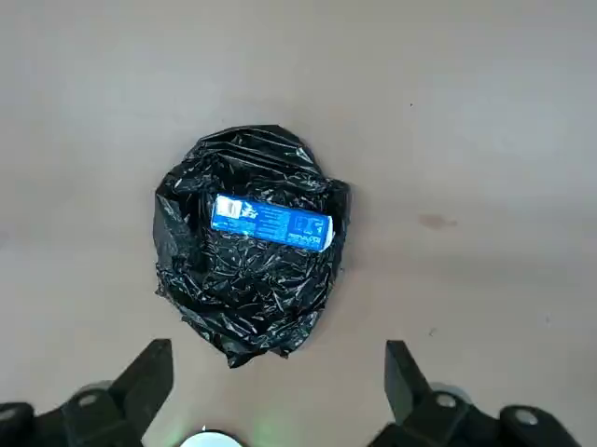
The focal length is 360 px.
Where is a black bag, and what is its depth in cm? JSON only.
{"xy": [252, 293], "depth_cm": 63.9}
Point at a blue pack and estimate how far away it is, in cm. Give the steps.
Position in the image: (301, 228)
Edge pixels: (213, 209), (332, 235)
Size in pixels = √((332 - 213)² + (235 - 209)²) = 122 px
Actual size ≈ 18.5 cm
Depth = focal length · actual size / size in pixels = 360 · 18.5 / 122 = 54.6 cm
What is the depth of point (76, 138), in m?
0.601
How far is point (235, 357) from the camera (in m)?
0.604
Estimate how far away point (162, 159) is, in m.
0.603
